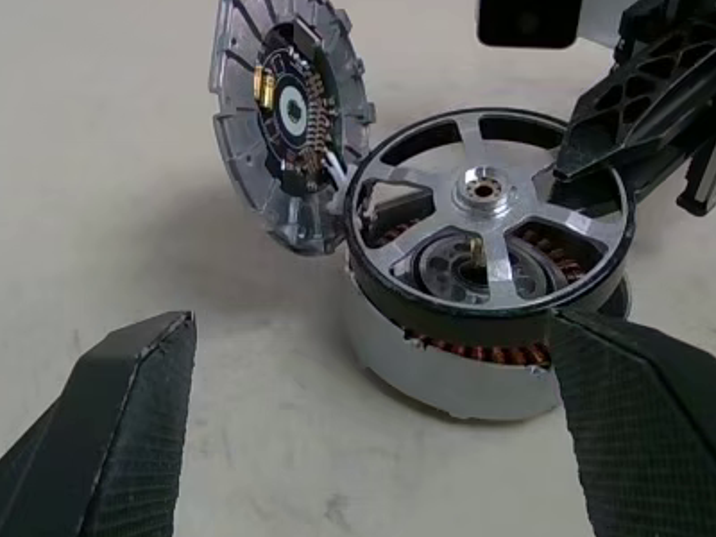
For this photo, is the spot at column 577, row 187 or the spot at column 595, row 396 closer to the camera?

spot at column 595, row 396

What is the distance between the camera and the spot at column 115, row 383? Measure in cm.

7.1

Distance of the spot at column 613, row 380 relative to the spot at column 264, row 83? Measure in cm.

12.3

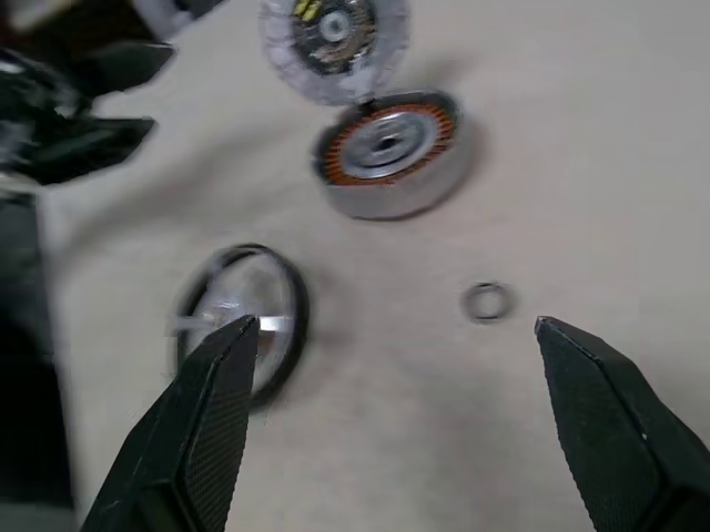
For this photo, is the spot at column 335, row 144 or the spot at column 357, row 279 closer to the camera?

spot at column 357, row 279

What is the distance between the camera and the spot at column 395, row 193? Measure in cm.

19.3

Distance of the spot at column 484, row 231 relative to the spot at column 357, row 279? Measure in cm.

5.8

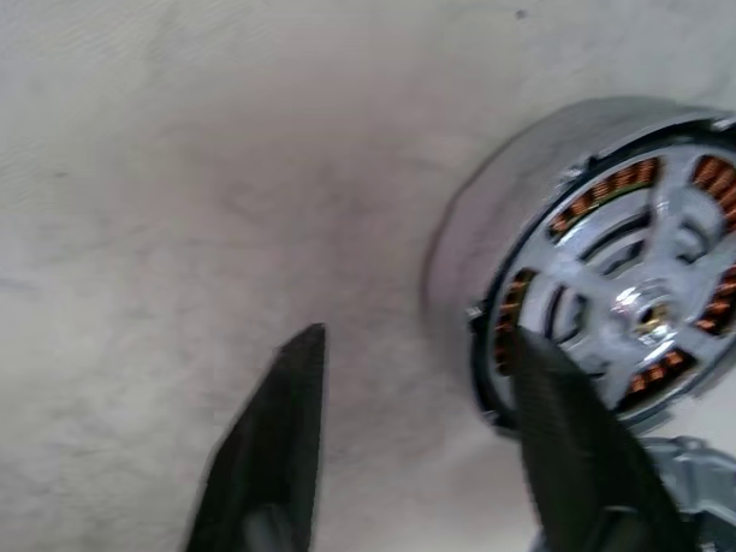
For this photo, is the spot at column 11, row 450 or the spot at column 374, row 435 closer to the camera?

spot at column 11, row 450

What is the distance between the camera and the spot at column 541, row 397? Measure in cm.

8.0

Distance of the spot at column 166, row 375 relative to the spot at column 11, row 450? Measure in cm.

4.1

